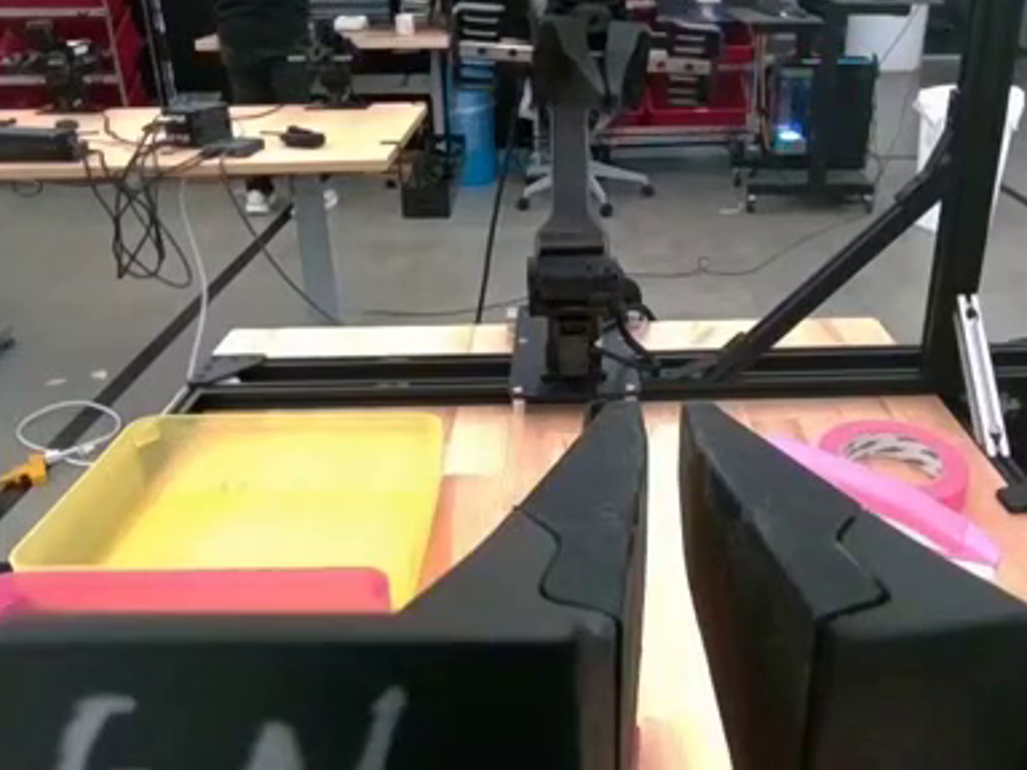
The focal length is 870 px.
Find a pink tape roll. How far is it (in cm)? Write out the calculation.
Pixel: (862, 439)
Edge pixels: (842, 422), (965, 480)
Size in pixels = sqrt((965 - 842)^2 + (480 - 422)^2) = 136 px
Real size: about 11.5 cm
Depth = focal length * real size / size in pixels = 870 * 11.5 / 136 = 73.6 cm
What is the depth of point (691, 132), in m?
4.265
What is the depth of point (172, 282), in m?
3.326
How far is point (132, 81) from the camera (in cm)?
376.8
